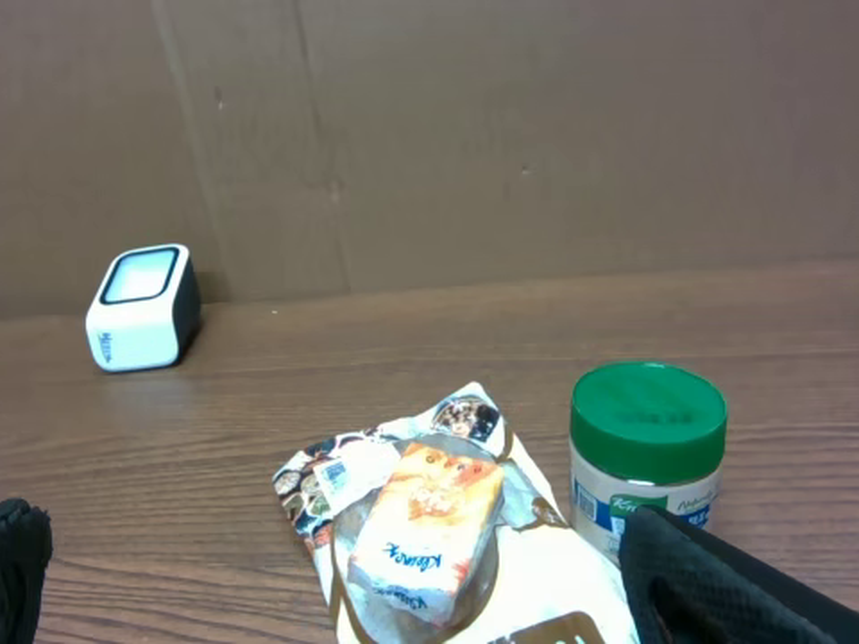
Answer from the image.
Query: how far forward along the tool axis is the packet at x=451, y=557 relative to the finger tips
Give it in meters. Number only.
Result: 0.107
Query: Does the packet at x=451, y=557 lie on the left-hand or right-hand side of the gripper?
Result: right
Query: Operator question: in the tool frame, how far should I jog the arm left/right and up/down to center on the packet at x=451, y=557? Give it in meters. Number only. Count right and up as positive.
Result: (0.044, -0.119)
